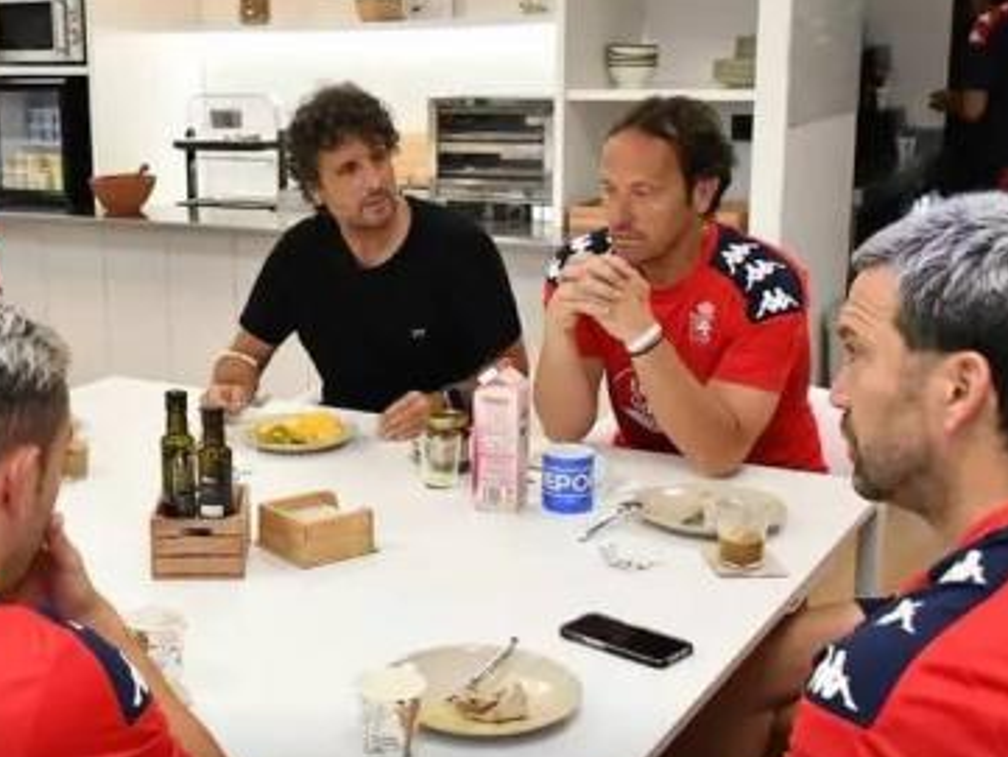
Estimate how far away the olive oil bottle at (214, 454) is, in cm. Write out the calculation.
Edge pixels: (215, 406), (216, 517)
Physical size ≈ 15.5 cm
Size in pixels = √((216 − 215)² + (517 − 406)²) = 111 px
Focal length ≈ 1540 px
Depth = focal length × physical size / size in pixels = 1540 × 15.5 / 111 = 215.0 cm
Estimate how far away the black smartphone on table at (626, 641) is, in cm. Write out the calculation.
Edge pixels: (566, 621), (684, 659)
Physical size ≈ 15.0 cm
Size in pixels = √((684 − 566)² + (659 − 621)²) = 124 px
Depth = focal length × physical size / size in pixels = 1540 × 15.0 / 124 = 186.3 cm
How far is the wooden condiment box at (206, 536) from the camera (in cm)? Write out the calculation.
Edge pixels: (149, 531), (251, 531)
Physical size ≈ 14.0 cm
Size in pixels = 251 − 149 = 102 px
Depth = focal length × physical size / size in pixels = 1540 × 14.0 / 102 = 211.4 cm
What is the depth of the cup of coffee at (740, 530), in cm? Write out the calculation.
Edge pixels: (739, 499), (739, 572)
Physical size ≈ 10.1 cm
Size in pixels = 572 − 499 = 73 px
Depth = focal length × physical size / size in pixels = 1540 × 10.1 / 73 = 213.1 cm
